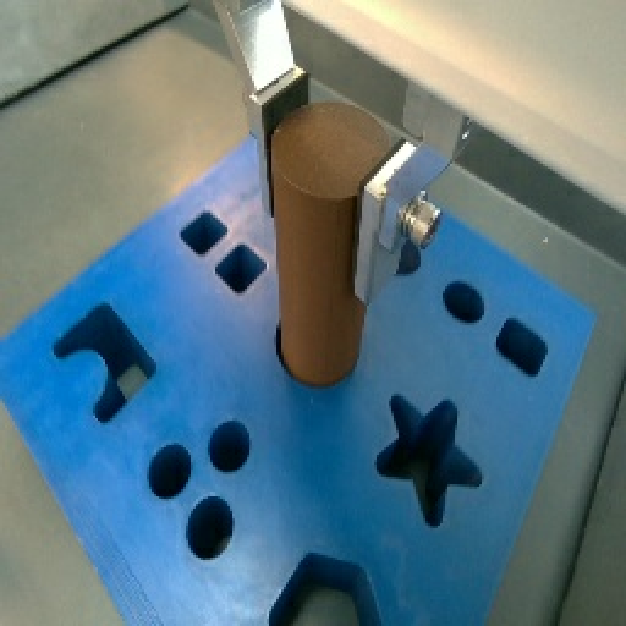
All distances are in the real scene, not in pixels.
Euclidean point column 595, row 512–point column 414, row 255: 14.0 cm.
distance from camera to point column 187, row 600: 14.1 cm.
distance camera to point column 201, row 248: 24.9 cm.
